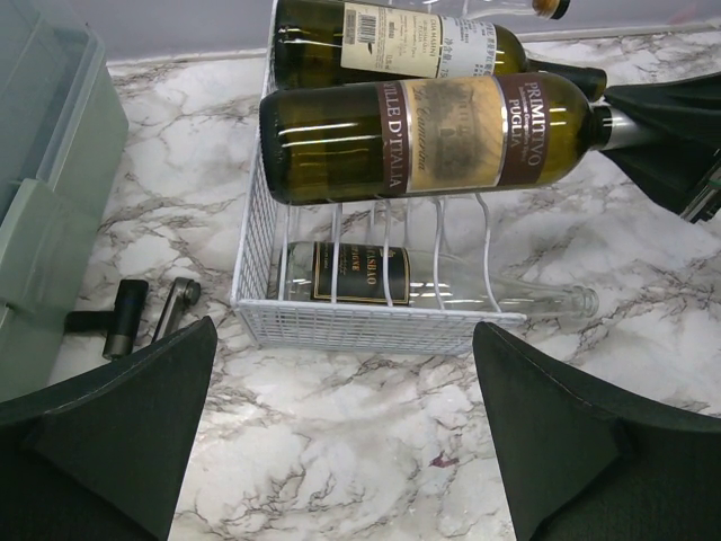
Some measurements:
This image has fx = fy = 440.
> Looking at the picture, is the wine rack @ [334, 326] down or up from the wine bottle @ [409, 138]? Just say which.
(A) down
(B) up
(A)
> Is the wine bottle @ [409, 138] too wide for a 4 centimetres grip?
(A) Yes
(B) No
(A)
